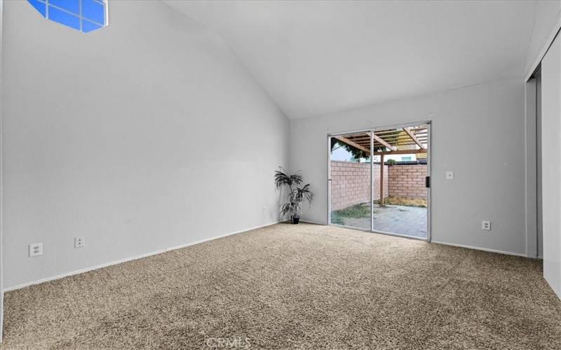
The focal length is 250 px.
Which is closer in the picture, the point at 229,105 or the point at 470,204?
the point at 470,204

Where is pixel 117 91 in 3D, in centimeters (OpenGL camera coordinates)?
(-193, 99, -295)

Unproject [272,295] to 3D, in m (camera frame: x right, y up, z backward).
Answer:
(-0.07, -1.04, -2.15)

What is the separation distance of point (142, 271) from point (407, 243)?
351cm

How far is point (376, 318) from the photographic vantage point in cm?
179

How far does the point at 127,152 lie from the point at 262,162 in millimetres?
2381

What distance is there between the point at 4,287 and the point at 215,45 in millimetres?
3853

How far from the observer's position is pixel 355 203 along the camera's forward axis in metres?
4.86

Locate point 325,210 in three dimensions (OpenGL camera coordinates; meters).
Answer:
(0.90, -0.72, -5.04)

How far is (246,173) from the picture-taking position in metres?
4.56

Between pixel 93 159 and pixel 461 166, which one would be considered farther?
pixel 461 166

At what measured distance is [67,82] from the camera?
8.52 ft

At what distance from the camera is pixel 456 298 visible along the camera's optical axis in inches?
81.4

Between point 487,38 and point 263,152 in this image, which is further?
point 263,152

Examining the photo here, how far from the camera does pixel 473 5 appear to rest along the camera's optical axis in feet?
8.48

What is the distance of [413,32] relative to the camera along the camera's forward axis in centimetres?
301

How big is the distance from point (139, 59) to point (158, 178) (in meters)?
1.52

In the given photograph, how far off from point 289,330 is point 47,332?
1602 mm

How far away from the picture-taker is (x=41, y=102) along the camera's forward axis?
8.01ft

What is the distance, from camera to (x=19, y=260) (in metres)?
2.33

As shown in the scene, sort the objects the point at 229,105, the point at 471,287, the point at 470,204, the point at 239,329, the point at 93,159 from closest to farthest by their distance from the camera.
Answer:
the point at 239,329
the point at 471,287
the point at 93,159
the point at 470,204
the point at 229,105

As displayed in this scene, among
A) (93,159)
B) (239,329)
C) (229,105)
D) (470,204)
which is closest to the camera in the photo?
(239,329)

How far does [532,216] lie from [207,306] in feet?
12.6
